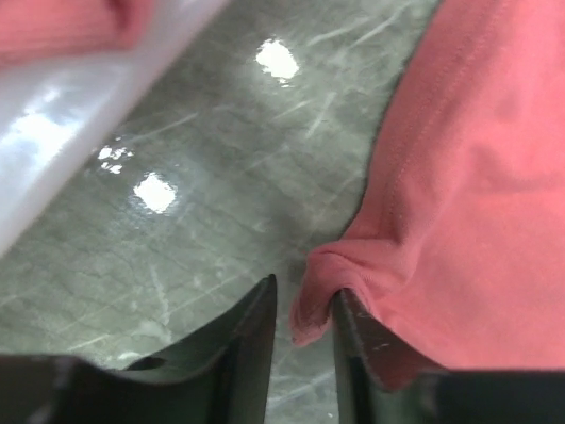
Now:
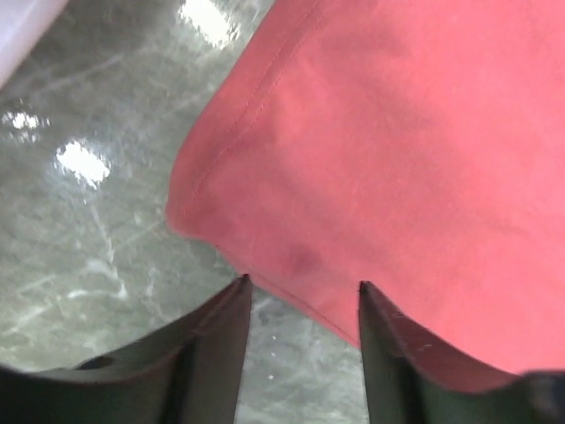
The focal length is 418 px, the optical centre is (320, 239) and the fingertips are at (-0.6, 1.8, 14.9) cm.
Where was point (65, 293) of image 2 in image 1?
[116, 354]
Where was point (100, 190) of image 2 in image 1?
[162, 250]
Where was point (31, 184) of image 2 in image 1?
[93, 242]
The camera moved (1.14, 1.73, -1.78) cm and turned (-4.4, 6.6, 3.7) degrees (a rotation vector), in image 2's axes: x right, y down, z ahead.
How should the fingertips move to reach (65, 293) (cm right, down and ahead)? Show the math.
In image 1: (116, 354)
Lens distortion: small
With the camera's turn undone = (116, 354) rotated by (4.4, -6.6, -3.7) degrees = (65, 341)
Shift in y = 341 - 293 = 48 px
Pixels from centre = 341 - 239 = 102 px
Depth = (focal length × move down - pixels from centre × move ahead) / shift = (418 × 1.73 - 102 × (-1.78)) / 48 = (723.14 - (-181.56)) / 48 = 904.7 / 48 = 18.8 cm
Right of the camera ≈ -11.6 cm
Down from the camera ≈ 2.5 cm
From the fingertips = (right, down, depth) - fingertips = (-11.6, 2.5, 18.8) - (-0.6, 1.8, 14.9) = (-11.0, 0.7, 3.9) cm
Between the fingers? no
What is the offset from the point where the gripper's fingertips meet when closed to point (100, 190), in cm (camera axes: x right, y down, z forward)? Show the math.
In image 1: (162, 250)
Lens distortion: small
With the camera's turn undone = (162, 250) rotated by (4.4, -6.6, -3.7) degrees = (104, 230)
Shift in y = 230 - 190 = 40 px
Pixels from centre = 230 - 239 = -9 px
Depth = (focal length × move down - pixels from centre × move ahead) / shift = (418 × 1.73 - (-9) × (-1.78)) / 40 = (723.14 - 16.02) / 40 = 707.12 / 40 = 17.7 cm
Right of the camera = (x - centre x) × depth / focal length = (100 - 320) × 17.7 / 418 = -9.3 cm
Down from the camera = (y - centre y) × depth / focal length = (190 - 239) × 17.7 / 418 = -2.1 cm
From the fingertips = (right, down, depth) - fingertips = (-9.3, -2.1, 17.7) - (-0.6, 1.8, 14.9) = (-8.7, -3.9, 2.8) cm
Between the fingers? no
